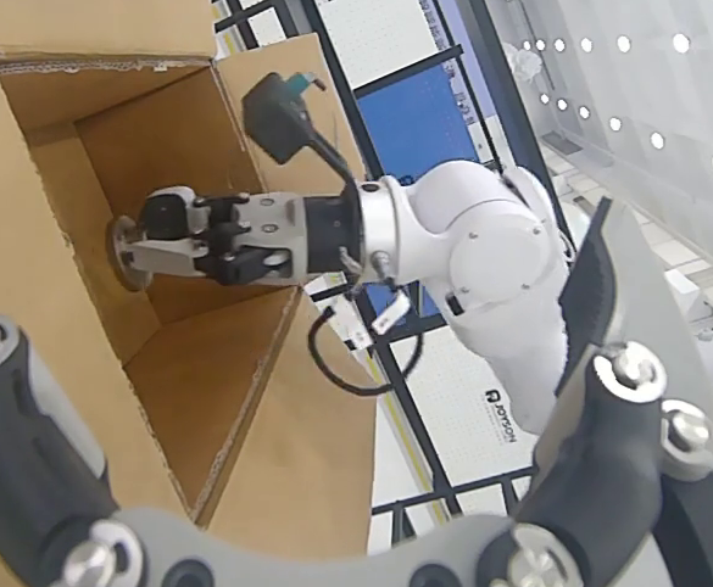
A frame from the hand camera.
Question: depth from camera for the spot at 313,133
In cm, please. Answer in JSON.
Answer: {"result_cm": 34.6}

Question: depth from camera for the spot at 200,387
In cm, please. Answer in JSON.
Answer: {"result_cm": 40.9}

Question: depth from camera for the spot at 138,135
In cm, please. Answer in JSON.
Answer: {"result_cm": 51.8}

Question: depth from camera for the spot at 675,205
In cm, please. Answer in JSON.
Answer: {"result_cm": 640.9}

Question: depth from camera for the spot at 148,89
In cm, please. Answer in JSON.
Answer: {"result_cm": 48.9}

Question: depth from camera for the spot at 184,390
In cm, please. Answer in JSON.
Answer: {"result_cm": 41.3}

